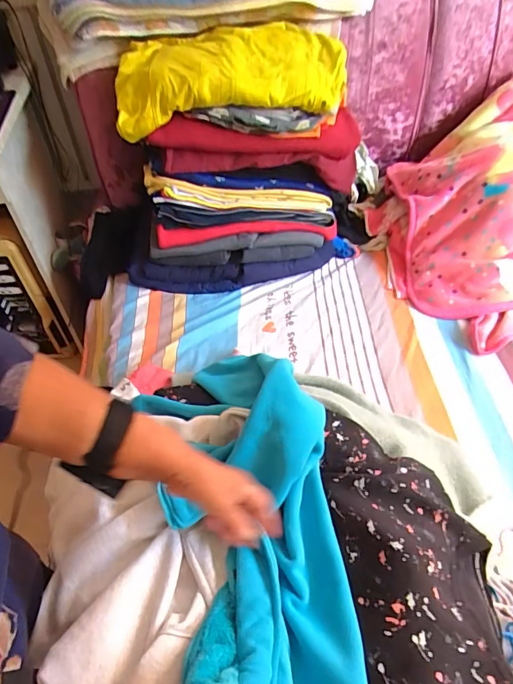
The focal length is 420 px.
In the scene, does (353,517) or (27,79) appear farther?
(27,79)

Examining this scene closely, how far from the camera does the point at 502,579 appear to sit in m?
0.576

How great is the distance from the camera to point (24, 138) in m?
1.167

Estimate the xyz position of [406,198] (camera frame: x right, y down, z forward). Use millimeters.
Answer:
(358, -328, 1131)

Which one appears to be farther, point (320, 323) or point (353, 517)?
point (320, 323)

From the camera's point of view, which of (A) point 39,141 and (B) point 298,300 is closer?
(B) point 298,300

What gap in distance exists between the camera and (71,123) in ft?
4.265

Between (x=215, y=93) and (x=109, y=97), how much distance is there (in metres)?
0.266

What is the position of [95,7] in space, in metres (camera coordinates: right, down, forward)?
(-0.323, -0.633, 0.926)

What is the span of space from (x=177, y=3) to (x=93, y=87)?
0.243m

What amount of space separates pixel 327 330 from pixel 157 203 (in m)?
0.481

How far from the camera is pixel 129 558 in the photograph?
0.526 meters

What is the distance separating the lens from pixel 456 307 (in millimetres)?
1026

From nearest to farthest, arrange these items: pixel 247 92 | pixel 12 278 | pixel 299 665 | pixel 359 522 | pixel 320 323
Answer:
pixel 299 665 → pixel 359 522 → pixel 247 92 → pixel 320 323 → pixel 12 278

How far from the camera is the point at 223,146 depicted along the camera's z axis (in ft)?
3.205

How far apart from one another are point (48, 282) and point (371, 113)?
0.999 meters

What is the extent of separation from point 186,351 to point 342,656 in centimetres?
68.7

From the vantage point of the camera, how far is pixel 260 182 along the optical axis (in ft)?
3.360

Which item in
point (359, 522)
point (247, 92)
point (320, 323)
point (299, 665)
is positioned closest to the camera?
point (299, 665)

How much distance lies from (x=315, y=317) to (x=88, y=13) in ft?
2.489

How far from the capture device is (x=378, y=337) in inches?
40.54

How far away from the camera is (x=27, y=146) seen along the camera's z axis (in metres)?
1.192

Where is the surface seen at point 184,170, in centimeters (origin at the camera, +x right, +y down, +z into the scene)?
(-16.6, -35.8, 99.2)
